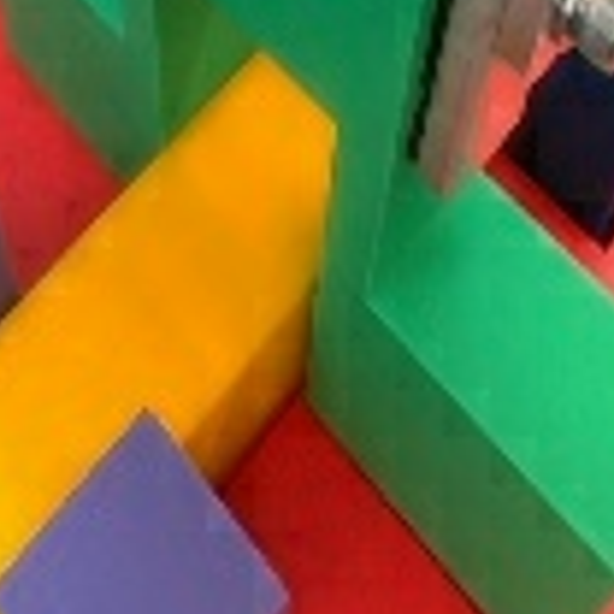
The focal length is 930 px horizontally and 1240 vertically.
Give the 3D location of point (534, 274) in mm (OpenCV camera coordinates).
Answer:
(40, -5, 166)

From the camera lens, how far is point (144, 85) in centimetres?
18.2

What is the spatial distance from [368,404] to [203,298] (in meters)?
0.035

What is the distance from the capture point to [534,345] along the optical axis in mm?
160

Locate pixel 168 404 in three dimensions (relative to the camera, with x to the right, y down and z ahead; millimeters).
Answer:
(-25, 13, 164)

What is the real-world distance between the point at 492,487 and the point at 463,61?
61 mm

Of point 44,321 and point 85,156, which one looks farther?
point 85,156

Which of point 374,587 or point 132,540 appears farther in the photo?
point 374,587

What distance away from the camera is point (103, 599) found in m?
0.126

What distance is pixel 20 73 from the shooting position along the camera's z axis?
0.222 m

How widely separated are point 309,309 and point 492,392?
4.0 centimetres

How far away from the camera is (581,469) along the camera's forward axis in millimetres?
151

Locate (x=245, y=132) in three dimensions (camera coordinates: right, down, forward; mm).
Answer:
(-13, -26, 185)

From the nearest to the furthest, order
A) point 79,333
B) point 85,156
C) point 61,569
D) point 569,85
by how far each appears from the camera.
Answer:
1. point 61,569
2. point 79,333
3. point 569,85
4. point 85,156

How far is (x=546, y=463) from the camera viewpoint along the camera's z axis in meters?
0.151

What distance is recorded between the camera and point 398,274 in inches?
6.43

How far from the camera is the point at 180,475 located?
13.1 cm

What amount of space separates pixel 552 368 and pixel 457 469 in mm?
21

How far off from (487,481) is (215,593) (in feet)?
0.175

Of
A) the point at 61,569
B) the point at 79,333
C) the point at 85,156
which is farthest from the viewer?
the point at 85,156

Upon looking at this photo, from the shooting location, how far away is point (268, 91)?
0.619 feet

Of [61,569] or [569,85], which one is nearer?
[61,569]

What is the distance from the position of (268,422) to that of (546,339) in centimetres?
6.0
